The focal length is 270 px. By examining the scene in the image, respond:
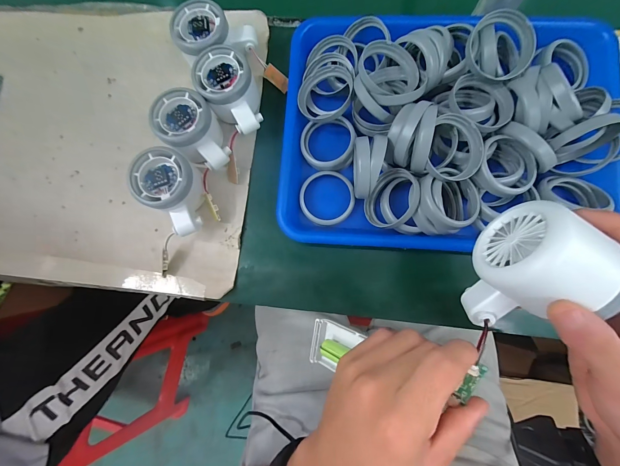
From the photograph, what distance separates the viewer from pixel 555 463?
0.616 ft

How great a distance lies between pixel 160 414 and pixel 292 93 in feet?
3.014

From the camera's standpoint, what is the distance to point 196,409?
3.036 ft

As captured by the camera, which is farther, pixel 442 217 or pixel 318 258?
pixel 318 258

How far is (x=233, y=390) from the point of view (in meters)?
0.927

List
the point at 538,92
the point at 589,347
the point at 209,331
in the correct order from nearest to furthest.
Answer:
the point at 589,347, the point at 538,92, the point at 209,331

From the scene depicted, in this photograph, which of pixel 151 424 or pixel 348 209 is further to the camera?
pixel 151 424

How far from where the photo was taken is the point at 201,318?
3.120 feet

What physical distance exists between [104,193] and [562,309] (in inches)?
15.90

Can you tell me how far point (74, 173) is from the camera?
12.30 inches

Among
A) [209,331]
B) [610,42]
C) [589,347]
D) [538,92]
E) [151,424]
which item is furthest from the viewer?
[209,331]

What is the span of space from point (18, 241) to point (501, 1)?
557mm

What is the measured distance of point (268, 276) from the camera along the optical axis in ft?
0.943

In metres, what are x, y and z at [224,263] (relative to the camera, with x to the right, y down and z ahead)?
(-0.090, 0.032, 0.288)

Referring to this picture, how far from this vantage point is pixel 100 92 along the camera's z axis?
0.328m

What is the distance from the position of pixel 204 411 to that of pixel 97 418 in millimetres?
298

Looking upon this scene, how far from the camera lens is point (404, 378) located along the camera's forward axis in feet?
0.476

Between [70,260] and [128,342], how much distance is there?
0.230m

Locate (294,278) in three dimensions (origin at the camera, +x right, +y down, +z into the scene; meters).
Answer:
(-0.016, 0.048, 0.288)

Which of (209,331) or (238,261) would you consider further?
(209,331)

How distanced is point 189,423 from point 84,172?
0.939m

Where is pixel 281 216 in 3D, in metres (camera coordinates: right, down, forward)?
(-0.029, -0.017, 0.272)

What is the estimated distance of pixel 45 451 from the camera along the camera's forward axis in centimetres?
42.4
